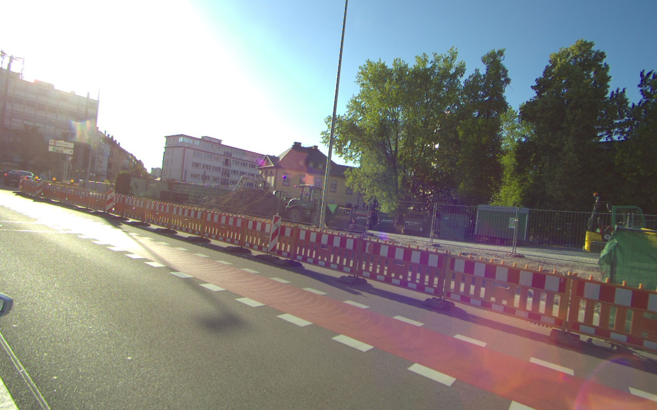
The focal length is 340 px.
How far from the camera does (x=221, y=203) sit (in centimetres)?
2728

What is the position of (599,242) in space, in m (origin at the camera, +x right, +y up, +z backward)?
(10.95, -1.12, -13.72)

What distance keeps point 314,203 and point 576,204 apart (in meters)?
20.5

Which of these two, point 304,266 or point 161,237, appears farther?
point 161,237

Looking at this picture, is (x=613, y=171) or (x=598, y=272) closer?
(x=598, y=272)

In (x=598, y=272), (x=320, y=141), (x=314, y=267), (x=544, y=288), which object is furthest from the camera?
(x=320, y=141)

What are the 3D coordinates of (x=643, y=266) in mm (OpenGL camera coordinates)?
(5186, -834, -5584)

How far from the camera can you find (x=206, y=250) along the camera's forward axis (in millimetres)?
10152

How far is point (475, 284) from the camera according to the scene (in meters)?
9.50

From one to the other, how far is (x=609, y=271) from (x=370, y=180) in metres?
28.2

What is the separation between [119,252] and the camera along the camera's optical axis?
8.09 meters

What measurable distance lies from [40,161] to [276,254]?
88.4m

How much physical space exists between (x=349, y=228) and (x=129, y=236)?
36.7 ft

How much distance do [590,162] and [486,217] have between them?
317 inches

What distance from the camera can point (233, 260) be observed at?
29.7 feet

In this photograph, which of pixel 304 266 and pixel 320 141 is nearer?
pixel 304 266

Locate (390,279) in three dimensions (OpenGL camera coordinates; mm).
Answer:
(1416, -1477, -7862)

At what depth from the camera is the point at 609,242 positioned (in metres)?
13.7

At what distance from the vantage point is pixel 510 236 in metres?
26.3

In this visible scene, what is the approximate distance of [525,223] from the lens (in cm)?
2581

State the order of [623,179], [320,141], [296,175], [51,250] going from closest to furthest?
1. [51,250]
2. [623,179]
3. [320,141]
4. [296,175]

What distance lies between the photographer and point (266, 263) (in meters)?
9.45

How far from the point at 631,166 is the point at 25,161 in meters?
93.1
